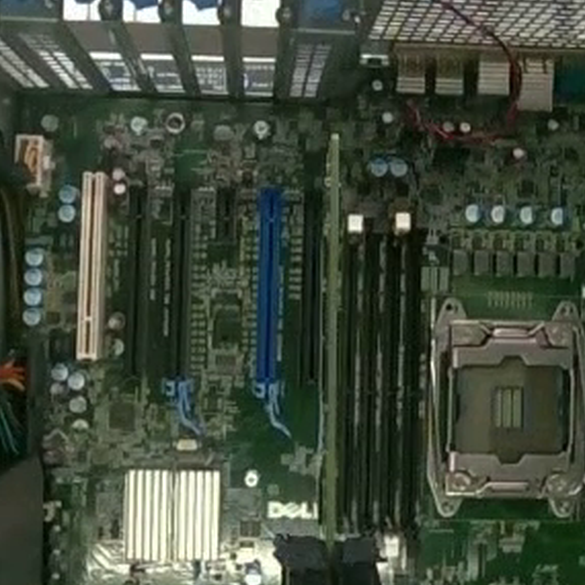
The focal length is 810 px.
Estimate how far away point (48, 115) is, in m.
0.38
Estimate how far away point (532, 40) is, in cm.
34.7
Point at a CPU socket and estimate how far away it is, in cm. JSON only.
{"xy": [510, 403], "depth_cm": 38.3}
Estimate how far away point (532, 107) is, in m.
0.36
